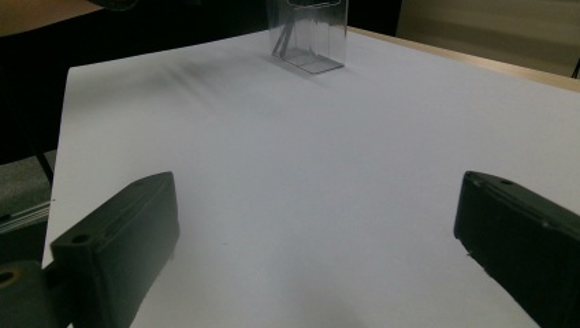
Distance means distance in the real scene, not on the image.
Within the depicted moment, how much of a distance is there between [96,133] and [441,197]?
34.2 centimetres

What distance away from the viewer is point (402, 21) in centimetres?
161.1

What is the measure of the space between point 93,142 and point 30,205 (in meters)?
1.203

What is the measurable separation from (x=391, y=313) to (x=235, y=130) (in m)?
0.218

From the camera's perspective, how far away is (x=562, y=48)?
1143 millimetres

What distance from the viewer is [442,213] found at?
0.194 metres

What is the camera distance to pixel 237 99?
364 millimetres

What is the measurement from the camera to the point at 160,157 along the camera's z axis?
273 millimetres

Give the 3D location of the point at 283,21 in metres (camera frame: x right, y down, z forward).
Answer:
(-0.008, -0.202, 0.421)

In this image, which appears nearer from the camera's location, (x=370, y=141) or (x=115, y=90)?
(x=370, y=141)

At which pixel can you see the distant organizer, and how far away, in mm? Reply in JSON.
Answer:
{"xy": [311, 33], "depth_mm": 380}

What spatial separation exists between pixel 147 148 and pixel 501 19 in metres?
1.552

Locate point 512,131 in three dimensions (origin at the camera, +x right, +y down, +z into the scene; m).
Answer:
(0.201, -0.029, 0.266)

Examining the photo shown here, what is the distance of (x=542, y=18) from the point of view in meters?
1.156

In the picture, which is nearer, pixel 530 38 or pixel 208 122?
pixel 208 122

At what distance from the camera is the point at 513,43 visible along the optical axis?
1.263 meters

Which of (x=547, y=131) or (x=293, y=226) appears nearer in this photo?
(x=293, y=226)

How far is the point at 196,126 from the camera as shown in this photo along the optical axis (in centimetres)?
31.6
